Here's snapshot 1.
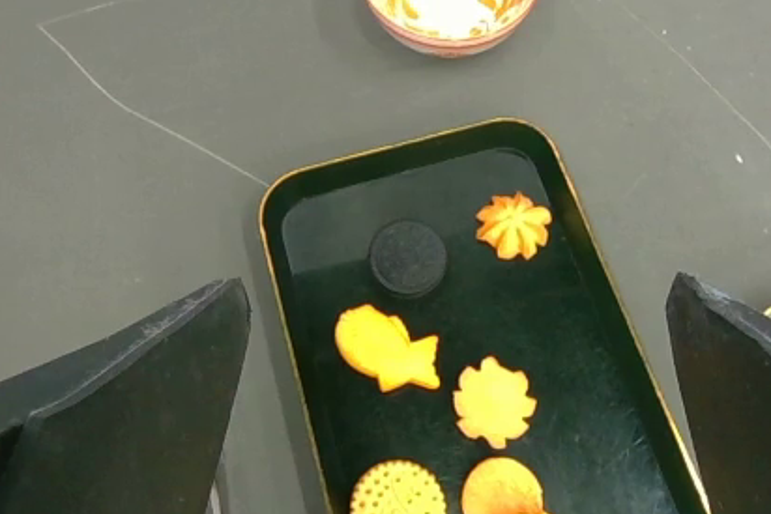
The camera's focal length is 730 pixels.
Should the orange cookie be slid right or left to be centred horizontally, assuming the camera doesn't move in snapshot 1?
left
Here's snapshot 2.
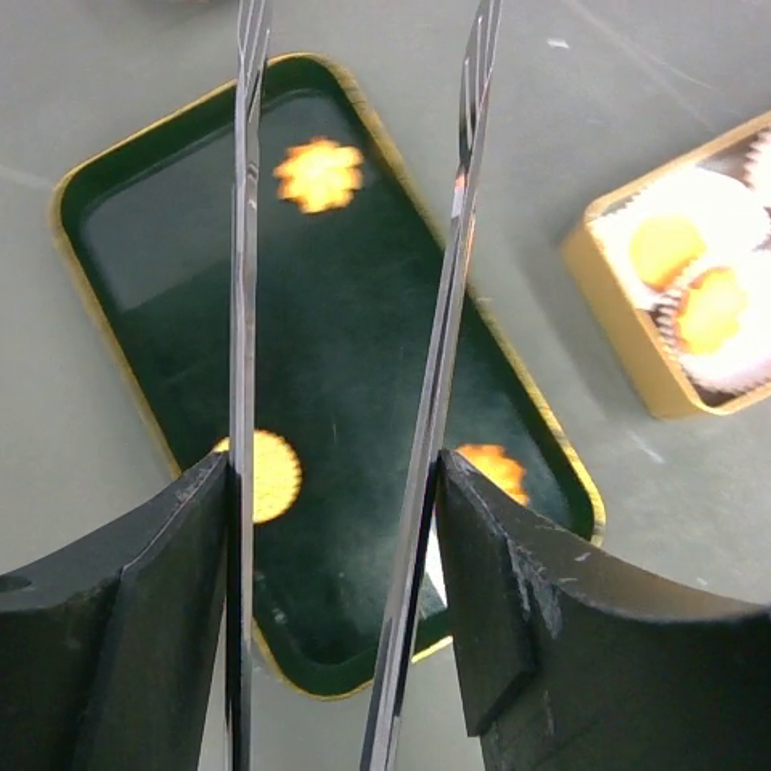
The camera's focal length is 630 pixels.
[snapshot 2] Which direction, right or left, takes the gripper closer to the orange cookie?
right
